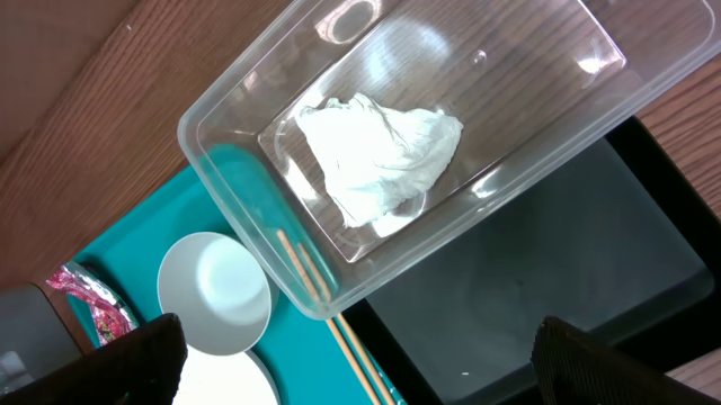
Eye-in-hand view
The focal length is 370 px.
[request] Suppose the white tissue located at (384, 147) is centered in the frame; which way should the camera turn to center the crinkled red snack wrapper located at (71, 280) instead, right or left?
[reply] Left
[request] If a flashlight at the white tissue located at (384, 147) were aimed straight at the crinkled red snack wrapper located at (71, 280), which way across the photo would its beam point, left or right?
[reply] Left
